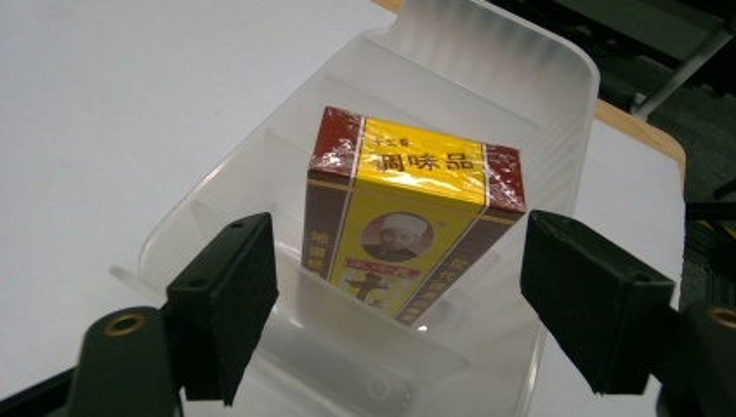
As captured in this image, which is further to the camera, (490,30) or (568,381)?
(490,30)

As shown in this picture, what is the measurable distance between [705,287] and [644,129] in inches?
45.48

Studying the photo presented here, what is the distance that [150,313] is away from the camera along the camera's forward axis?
64 millimetres

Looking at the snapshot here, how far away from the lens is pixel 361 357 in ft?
0.640

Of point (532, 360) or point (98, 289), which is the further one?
point (98, 289)

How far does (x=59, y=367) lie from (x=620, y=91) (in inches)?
80.17

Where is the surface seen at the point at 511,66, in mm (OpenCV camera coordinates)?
(95, -93, 248)

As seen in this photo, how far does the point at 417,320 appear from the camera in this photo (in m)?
0.206

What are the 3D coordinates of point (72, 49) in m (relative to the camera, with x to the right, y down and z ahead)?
(-0.209, -0.112, 0.265)

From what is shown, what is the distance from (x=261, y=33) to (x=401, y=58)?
147 mm

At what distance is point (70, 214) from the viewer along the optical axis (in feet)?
0.671

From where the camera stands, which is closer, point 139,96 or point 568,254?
point 568,254

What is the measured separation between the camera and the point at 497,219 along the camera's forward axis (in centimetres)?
10.7

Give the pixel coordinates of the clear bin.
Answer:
(556, 79)

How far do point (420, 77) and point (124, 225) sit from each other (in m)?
0.194

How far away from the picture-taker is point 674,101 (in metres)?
1.758

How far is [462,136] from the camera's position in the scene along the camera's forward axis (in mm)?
253

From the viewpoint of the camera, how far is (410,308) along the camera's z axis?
0.176 metres

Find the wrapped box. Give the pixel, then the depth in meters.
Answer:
(408, 226), 0.116 meters
